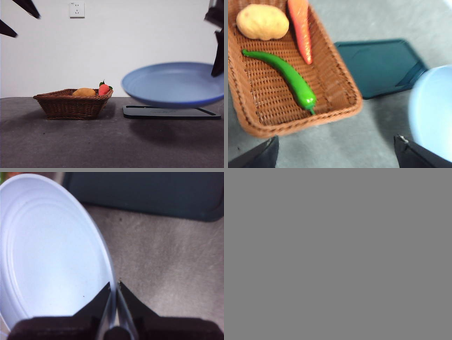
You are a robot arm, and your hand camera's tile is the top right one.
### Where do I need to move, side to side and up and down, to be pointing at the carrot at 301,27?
71 mm left; 60 mm up.

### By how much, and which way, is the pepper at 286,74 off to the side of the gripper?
89 mm left.

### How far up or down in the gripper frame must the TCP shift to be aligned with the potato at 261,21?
72 mm up.

